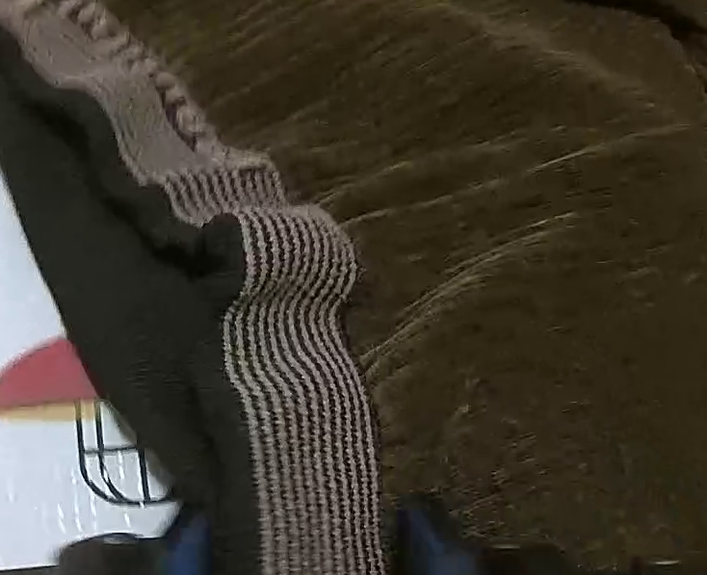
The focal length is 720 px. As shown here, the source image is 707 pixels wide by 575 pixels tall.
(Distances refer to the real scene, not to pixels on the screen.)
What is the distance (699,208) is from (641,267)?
0.044m

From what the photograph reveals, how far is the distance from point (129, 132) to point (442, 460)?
0.122m

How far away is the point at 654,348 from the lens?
0.216m

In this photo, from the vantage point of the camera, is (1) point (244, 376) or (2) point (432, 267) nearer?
(1) point (244, 376)

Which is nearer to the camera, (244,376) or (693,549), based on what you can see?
(244,376)

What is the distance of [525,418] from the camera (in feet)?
0.620

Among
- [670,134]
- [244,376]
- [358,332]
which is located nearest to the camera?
[244,376]

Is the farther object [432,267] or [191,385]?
[432,267]

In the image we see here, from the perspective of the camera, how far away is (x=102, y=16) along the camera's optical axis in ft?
0.698

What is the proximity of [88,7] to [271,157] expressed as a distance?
82mm

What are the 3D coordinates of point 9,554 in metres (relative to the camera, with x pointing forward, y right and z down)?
(0.146, -0.080, 0.062)

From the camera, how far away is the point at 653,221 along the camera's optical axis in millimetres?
240

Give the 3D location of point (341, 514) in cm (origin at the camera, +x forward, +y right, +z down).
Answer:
(15.0, -0.2, 4.9)

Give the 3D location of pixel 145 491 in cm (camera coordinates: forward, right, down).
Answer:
(16.4, -5.0, 4.9)

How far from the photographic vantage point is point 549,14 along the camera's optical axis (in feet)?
0.986

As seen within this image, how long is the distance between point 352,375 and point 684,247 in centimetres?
14.1

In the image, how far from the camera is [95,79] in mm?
196

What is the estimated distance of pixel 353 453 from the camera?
0.524ft

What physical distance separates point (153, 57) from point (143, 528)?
14.3cm

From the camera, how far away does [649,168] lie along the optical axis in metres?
0.247

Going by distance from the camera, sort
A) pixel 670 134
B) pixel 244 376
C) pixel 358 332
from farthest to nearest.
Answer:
pixel 670 134
pixel 358 332
pixel 244 376

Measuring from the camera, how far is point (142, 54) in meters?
0.212

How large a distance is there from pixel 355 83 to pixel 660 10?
0.172m
